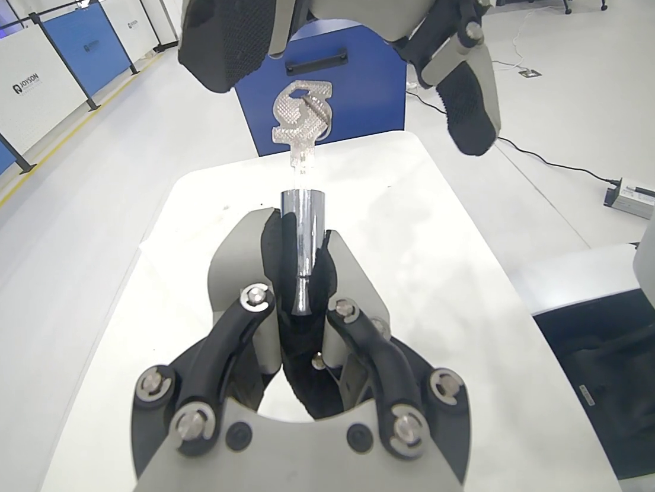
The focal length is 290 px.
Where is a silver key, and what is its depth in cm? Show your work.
Pixel: (303, 117)
Opposite edges: (277, 126), (330, 128)
Size in pixels = √((330 − 277)² + (128 − 126)²) = 53 px
Actual size ≈ 2.5 cm
Distance from the camera = focal length × actual size / size in pixels = 290 × 2.5 / 53 = 13.7 cm
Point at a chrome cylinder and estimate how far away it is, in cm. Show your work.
Pixel: (301, 202)
Opposite edges: (302, 188), (304, 314)
Size in pixels = √((304 − 302)² + (314 − 188)²) = 126 px
Actual size ≈ 4.9 cm
Distance from the camera = focal length × actual size / size in pixels = 290 × 4.9 / 126 = 11.3 cm
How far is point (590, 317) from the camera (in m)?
0.57
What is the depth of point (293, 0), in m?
0.12
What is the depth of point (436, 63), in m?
0.14
